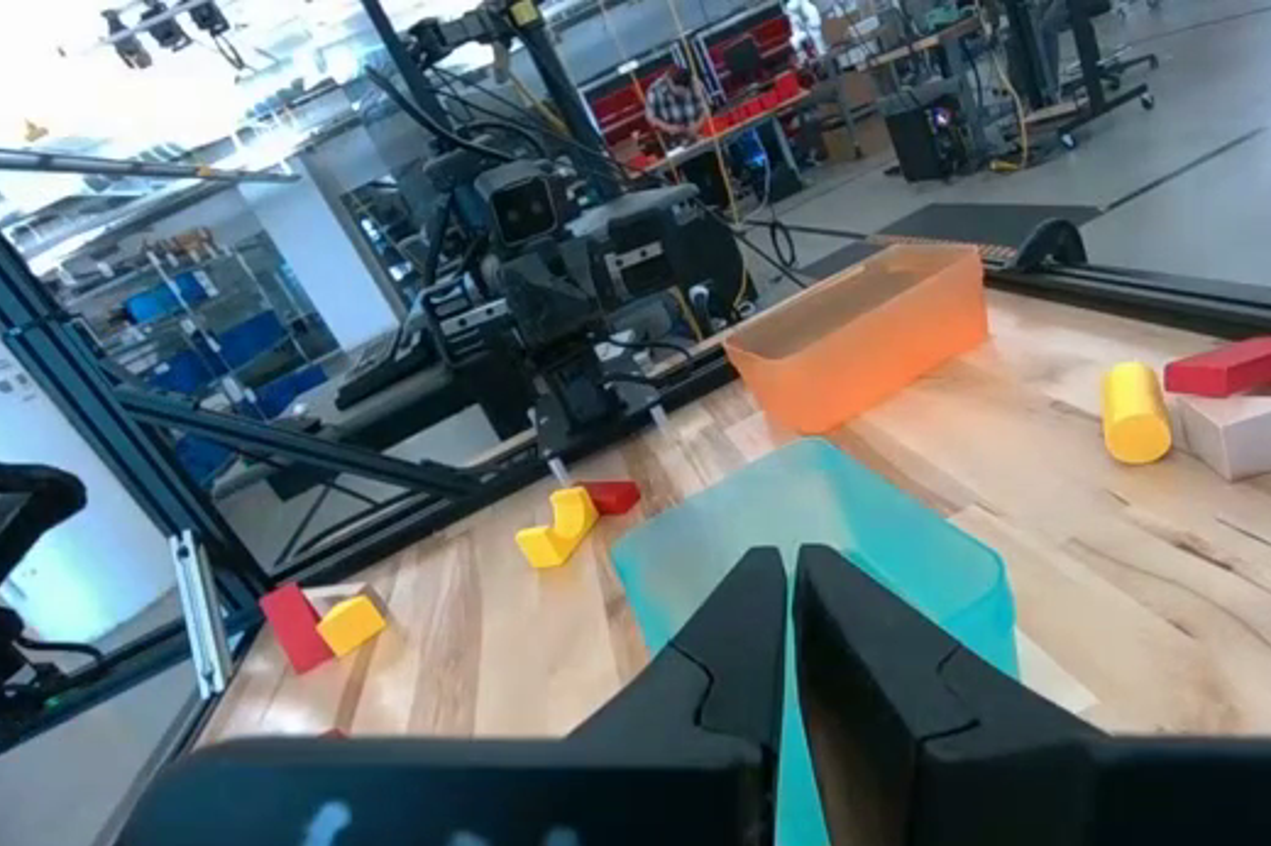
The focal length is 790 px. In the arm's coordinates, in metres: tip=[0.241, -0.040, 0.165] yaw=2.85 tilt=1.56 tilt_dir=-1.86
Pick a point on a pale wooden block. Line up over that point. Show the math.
Pale wooden block: pixel (1250, 431)
Spot straight below the gripper: below the picture
Error right in the picture: about 0.182 m
Error up in the picture: about 0.233 m
Picture right, in the arm's axes = (cos(yaw), sin(yaw)) = (cos(2.85), sin(2.85)) = (-0.958, 0.287)
Picture up, in the arm's axes = (-sin(yaw), cos(yaw)) = (-0.287, -0.958)
Move = error right * picture right + error up * picture up = 0.182 * (-0.958, 0.287) + 0.233 * (-0.287, -0.958) = (-0.241, -0.171) m
New position = tip + move = (0.241, -0.040) + (-0.241, -0.171) = (0.000, -0.211) m
Length of the move = sqrt((-0.241)^2 + (-0.171)^2) = 0.296 m
Already lined up (within 0.02 m)? 0.296 >= 0.02, so no
